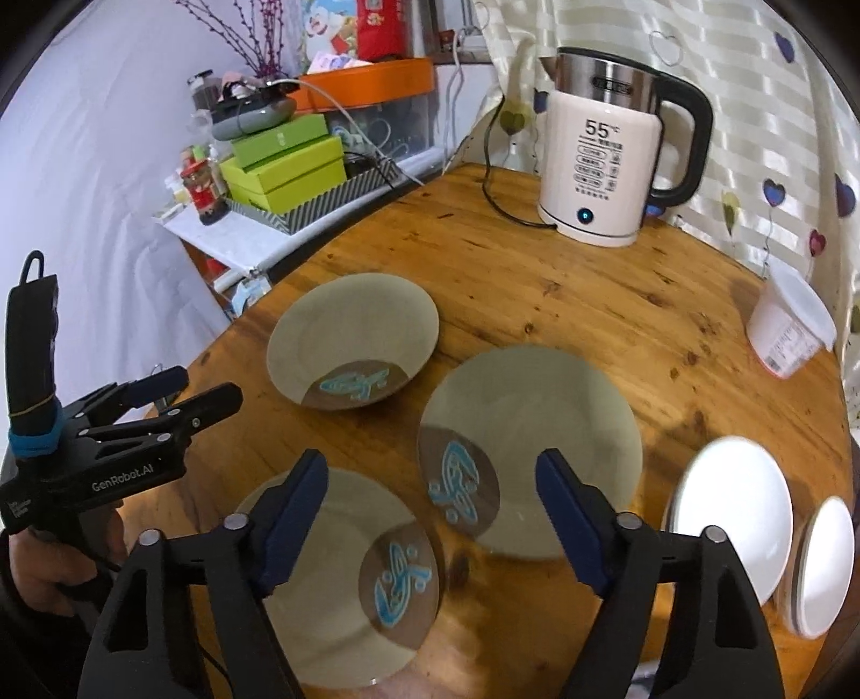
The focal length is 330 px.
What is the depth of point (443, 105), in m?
0.531
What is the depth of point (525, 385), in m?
0.228
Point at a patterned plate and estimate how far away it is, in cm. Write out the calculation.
Pixel: (353, 341)
Opposite edges: (268, 372), (437, 311)
Span in pixels = √((437 − 268)² + (372 − 311)²) = 180 px
True span ≈ 14.9 cm
Depth = focal length × true span ÷ span in pixels = 330 × 14.9 ÷ 180 = 27.3 cm
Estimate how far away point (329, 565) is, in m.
0.173
